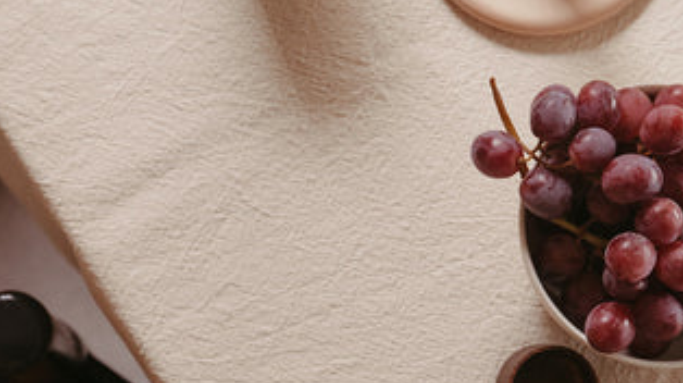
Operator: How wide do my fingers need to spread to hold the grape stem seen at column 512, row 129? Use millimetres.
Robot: 5 mm.
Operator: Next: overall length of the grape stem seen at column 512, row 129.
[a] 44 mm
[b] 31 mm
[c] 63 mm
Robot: a
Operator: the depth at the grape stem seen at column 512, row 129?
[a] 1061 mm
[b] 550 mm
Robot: b
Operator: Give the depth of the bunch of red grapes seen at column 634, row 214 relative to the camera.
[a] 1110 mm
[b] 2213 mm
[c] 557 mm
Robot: c
